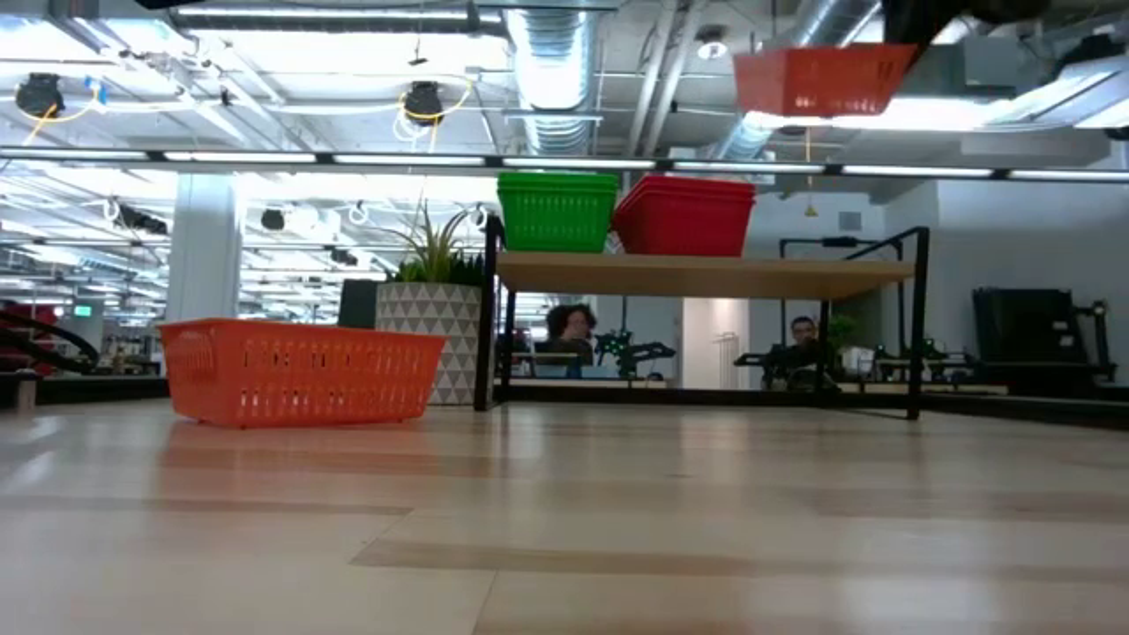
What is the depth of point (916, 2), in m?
0.45
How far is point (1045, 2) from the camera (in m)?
0.45
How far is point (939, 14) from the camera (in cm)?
45.3
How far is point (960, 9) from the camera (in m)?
0.45
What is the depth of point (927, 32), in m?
0.46
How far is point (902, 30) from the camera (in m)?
0.46
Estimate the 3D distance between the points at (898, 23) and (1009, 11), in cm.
11.2
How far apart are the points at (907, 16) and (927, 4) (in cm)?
1.4
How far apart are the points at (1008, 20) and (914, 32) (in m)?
0.11
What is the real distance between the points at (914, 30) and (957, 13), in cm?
3.1
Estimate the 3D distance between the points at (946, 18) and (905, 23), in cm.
3.0
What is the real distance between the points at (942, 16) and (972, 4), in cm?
2.1
